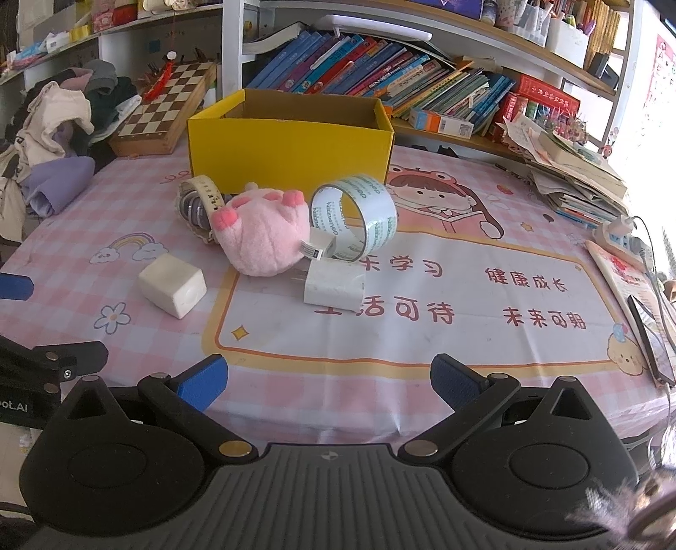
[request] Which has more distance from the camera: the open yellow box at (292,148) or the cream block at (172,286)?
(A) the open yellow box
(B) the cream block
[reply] (A) the open yellow box
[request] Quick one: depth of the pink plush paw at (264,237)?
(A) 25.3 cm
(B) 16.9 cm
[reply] (A) 25.3 cm
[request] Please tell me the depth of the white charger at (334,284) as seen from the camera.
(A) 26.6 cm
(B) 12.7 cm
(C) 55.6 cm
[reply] (A) 26.6 cm
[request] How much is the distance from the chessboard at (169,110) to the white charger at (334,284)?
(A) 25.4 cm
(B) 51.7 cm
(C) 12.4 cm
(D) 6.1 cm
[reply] (B) 51.7 cm
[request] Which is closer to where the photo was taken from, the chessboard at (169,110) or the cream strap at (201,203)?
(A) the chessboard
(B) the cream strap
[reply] (B) the cream strap
